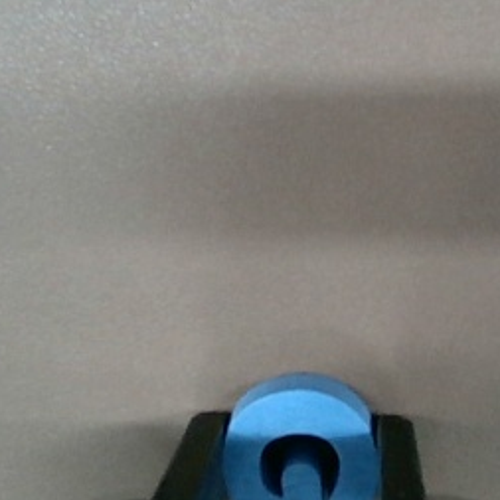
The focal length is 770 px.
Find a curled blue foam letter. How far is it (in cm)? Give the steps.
Pixel: (299, 449)
Endpoints: (224, 455), (376, 455)
Apparent size = 376 − 224 = 152 px
Physical size ≈ 3.0 cm
Depth = focal length × physical size ÷ apparent size = 770 × 3.0 ÷ 152 = 15.2 cm
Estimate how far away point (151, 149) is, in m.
0.148
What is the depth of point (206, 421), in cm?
15.6
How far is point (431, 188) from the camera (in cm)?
14.9
